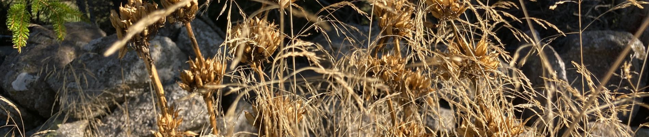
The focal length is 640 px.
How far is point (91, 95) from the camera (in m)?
1.484
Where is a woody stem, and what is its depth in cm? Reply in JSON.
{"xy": [194, 42], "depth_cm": 73.5}
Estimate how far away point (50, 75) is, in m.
1.573
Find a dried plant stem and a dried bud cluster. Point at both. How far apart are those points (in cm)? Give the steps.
Dried plant stem: at (155, 84), depth ≈ 72.3 cm
Dried bud cluster: at (398, 75), depth ≈ 80.2 cm
Offset across the image ≈ 28.4 cm
Depth offset = 80.2 - 72.3 = 7.9 cm
Total distance = √(offset across the image² + depth offset²) = √(28.4² + 7.9²) = 29.5 cm
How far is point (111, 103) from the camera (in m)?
1.520
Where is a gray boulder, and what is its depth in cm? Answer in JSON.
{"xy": [111, 76], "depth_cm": 150.4}
